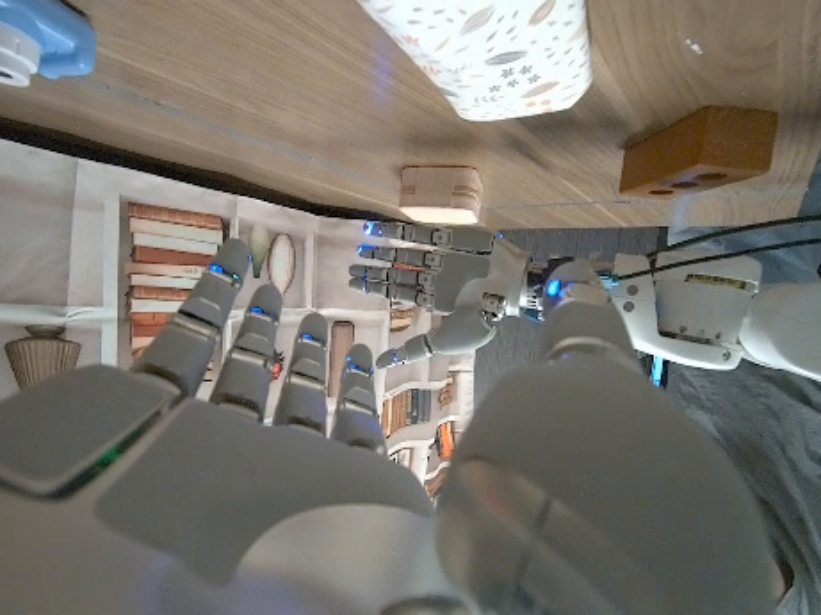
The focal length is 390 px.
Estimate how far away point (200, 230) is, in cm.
61.6
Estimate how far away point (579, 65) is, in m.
0.211
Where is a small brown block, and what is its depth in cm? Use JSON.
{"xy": [711, 150], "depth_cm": 28.4}
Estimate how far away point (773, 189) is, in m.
0.439
